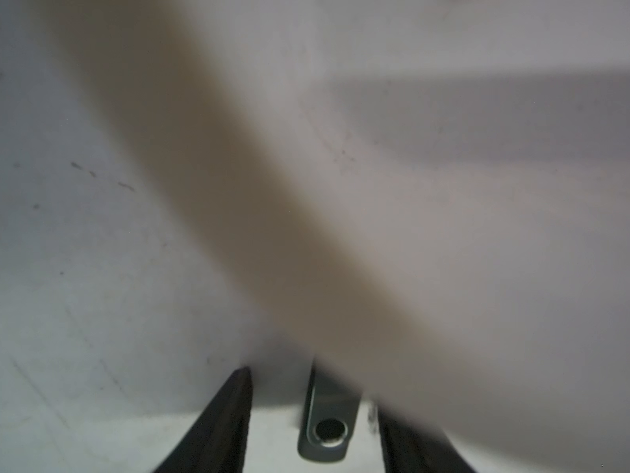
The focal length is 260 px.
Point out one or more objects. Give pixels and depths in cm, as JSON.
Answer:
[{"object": "grey metal usb flash drive", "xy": [325, 430], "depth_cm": 9.6}]

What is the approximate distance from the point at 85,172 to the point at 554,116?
0.130 m

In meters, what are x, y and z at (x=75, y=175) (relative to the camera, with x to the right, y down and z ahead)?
(-0.067, -0.016, 0.075)

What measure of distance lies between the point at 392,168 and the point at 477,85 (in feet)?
0.093

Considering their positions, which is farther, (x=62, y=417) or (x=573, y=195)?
(x=62, y=417)

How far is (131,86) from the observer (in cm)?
6.8

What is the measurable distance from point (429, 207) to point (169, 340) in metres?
0.095

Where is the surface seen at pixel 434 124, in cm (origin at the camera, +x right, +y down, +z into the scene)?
(3.2, -2.8, 7.0)

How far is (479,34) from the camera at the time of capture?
0.210 feet

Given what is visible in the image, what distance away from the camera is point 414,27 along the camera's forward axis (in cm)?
6.3

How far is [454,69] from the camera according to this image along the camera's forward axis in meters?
0.066

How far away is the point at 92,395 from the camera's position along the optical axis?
9.8 centimetres

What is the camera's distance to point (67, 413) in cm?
10.0

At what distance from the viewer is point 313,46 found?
0.064 metres

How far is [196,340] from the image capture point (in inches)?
3.62

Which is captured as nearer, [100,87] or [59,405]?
[100,87]
